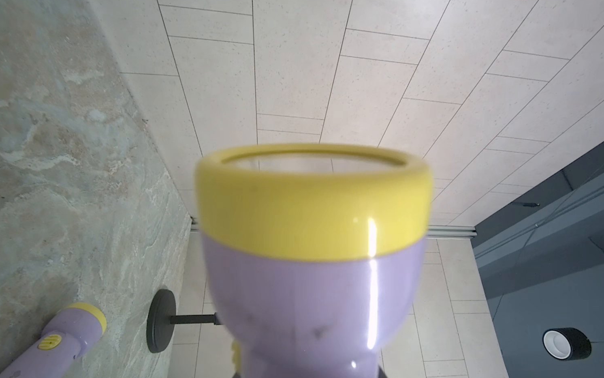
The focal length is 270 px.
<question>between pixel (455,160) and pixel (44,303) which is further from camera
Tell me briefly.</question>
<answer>Of pixel (455,160) and pixel (44,303), the one sitting further away is pixel (455,160).</answer>
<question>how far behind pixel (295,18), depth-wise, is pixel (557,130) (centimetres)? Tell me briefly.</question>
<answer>The camera's distance to pixel (557,130) is greater than its distance to pixel (295,18) by 16.2 cm.</answer>
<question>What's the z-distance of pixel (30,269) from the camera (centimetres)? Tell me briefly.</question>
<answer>Along the camera's viewing axis, pixel (30,269) is 24.9 cm out.</answer>
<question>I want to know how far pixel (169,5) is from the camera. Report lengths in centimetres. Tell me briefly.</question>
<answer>Pixel (169,5) lies at roughly 38.5 cm from the camera.</answer>
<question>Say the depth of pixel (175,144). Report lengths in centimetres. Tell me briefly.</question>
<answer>In this image, the depth of pixel (175,144) is roughly 57.3 cm.</answer>
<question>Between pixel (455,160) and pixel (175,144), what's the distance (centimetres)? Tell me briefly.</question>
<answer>The distance of pixel (455,160) from pixel (175,144) is about 61.9 cm.</answer>
